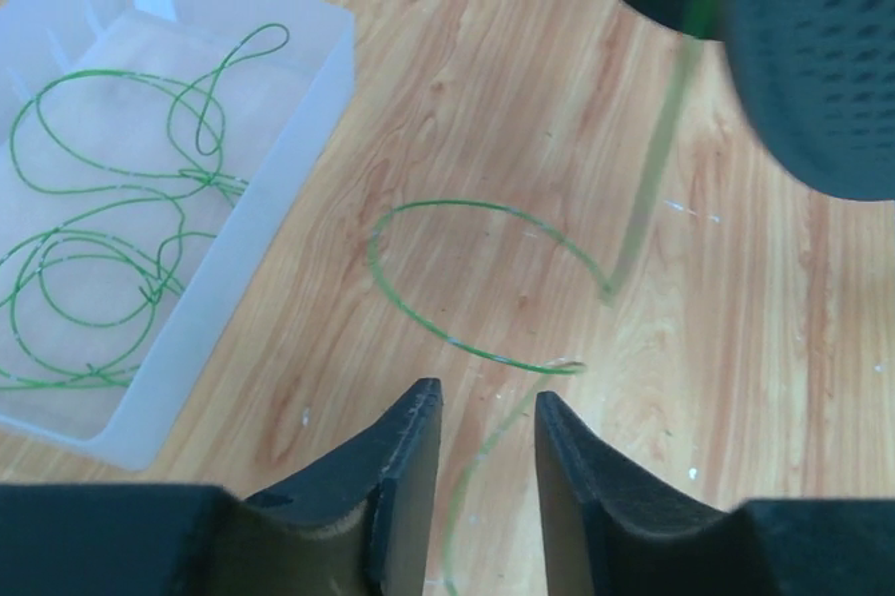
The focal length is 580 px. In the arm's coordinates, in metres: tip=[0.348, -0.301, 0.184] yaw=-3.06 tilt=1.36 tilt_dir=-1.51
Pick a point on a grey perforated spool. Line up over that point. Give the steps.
Grey perforated spool: at (890, 87)
Where the gripper would land: (450, 514)
Gap right in the picture ≈ 0.054 m
Gap up in the picture ≈ 0.025 m
Picture right, in the arm's axes = (cos(yaw), sin(yaw)) = (cos(-3.06), sin(-3.06)) = (-0.997, -0.082)
Picture up, in the arm's axes = (-sin(yaw), cos(yaw)) = (0.082, -0.997)
Move = gap right · picture right + gap up · picture up = 0.054 · (-0.997, -0.082) + 0.025 · (0.082, -0.997) = (-0.052, -0.029) m
New position = tip + move = (0.348, -0.301) + (-0.052, -0.029) = (0.296, -0.330) m
Length of the move = √((-0.052)² + (-0.029)²) = 0.060 m
Already lined up (within 0.02 m)? 0.060 ≥ 0.02, so no
